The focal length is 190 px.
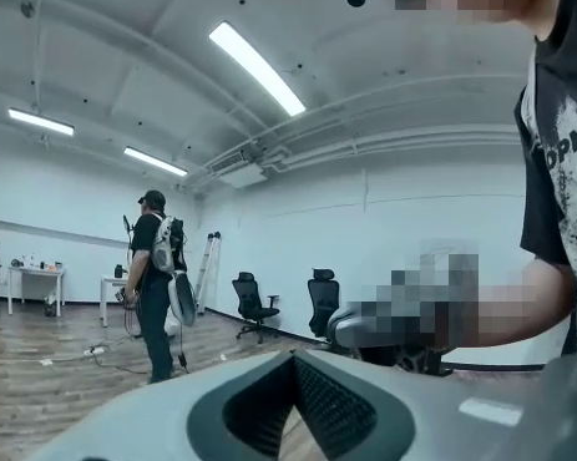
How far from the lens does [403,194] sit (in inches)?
86.29

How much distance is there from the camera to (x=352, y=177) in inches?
104.07

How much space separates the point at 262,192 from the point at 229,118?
4.701ft

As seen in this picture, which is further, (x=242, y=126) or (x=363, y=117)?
(x=242, y=126)

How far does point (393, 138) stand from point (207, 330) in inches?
144.49

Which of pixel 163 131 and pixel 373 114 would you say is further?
pixel 163 131

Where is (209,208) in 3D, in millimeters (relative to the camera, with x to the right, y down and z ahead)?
(-1953, -580, 4519)

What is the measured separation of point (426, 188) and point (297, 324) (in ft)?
8.39

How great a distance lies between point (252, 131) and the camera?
2.93 metres

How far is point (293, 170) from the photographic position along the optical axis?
129.56 inches

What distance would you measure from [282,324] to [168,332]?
5.371ft

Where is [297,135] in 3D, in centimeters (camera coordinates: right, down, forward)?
(13.3, -147.3, 279.3)

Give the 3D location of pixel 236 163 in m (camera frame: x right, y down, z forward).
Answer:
(-0.897, -1.172, 3.167)

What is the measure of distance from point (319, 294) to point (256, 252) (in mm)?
1592

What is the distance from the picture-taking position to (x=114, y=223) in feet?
10.07

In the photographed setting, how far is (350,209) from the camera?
8.349 feet

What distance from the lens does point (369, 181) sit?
97.89 inches

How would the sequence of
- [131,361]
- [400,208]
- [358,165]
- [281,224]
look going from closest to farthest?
[131,361]
[400,208]
[358,165]
[281,224]

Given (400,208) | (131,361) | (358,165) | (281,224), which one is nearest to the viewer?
(131,361)

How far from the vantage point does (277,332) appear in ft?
8.80

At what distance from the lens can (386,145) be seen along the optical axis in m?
2.07

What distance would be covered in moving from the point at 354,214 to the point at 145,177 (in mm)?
4469

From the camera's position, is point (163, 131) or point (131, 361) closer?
point (131, 361)
